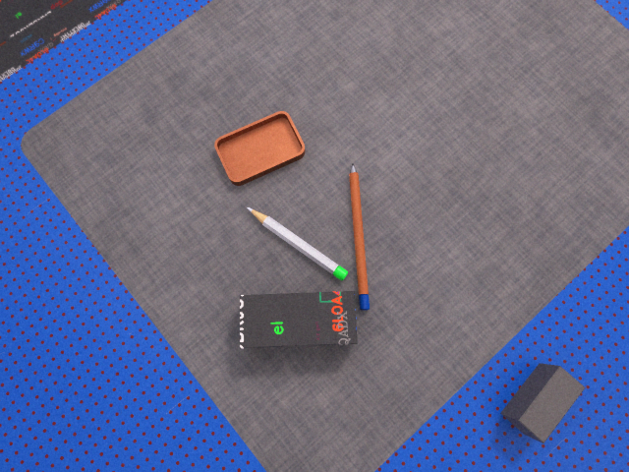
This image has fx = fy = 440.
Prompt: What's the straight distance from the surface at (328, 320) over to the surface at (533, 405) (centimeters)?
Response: 16

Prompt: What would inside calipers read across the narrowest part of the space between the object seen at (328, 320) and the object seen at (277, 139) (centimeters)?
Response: 10

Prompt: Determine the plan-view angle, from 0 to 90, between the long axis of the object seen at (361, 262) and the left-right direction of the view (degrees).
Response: 87

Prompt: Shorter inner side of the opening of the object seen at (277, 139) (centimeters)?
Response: 4

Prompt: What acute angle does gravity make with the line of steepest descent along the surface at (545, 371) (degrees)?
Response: 0

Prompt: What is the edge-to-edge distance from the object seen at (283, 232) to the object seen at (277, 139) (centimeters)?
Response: 2

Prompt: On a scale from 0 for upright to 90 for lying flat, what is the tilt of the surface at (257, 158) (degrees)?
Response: 90

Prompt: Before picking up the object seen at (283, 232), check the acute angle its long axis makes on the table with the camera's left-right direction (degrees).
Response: 36

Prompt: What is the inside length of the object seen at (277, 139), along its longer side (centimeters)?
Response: 7

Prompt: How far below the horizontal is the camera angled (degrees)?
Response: 77

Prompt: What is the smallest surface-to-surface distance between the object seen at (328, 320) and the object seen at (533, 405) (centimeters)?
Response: 13

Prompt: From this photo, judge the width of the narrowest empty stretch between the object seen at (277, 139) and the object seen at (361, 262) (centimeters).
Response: 4

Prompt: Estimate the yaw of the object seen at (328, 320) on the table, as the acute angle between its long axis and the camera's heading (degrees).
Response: 88

